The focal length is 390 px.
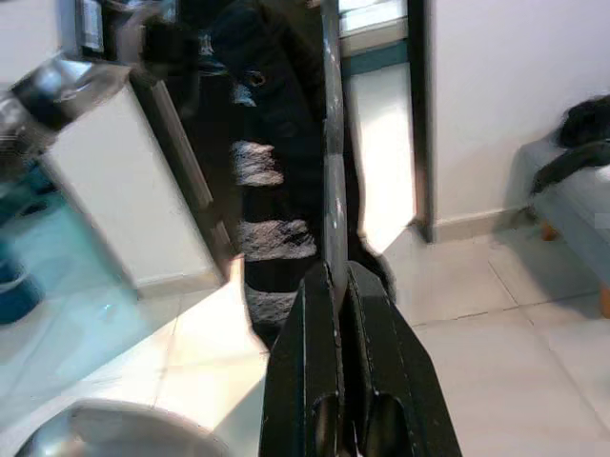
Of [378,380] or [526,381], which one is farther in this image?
[526,381]

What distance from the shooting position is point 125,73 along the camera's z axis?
0.318 metres

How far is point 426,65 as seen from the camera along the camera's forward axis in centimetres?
99.5

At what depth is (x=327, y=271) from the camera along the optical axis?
0.290 feet

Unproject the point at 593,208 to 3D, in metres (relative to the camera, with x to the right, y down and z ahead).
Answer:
(0.640, -0.027, 0.851)

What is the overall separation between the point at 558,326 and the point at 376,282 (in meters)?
1.085

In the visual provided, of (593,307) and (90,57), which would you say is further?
(593,307)

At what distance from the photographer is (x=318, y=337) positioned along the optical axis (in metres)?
0.071

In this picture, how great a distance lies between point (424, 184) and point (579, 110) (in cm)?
41.4

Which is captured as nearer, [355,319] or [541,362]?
[355,319]

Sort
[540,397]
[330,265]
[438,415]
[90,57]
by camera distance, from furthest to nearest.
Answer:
[540,397], [90,57], [330,265], [438,415]

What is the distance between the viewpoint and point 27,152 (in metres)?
0.320

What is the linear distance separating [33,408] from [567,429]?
128.0 cm

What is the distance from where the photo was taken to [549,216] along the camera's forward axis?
3.326 ft

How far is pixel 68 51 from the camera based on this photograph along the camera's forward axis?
29.9 cm

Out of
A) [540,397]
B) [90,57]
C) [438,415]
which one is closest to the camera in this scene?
[438,415]

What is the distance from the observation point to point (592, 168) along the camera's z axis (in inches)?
35.64

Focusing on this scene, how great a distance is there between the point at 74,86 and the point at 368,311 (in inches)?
12.76

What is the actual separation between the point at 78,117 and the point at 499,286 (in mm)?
1091

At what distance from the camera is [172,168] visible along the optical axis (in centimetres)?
105.6

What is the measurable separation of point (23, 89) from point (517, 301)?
111.5 centimetres

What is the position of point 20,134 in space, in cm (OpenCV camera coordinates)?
(-22.7, -6.9, 31.0)

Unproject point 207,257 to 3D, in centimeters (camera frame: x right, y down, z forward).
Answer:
(-29.5, 11.2, 117.9)
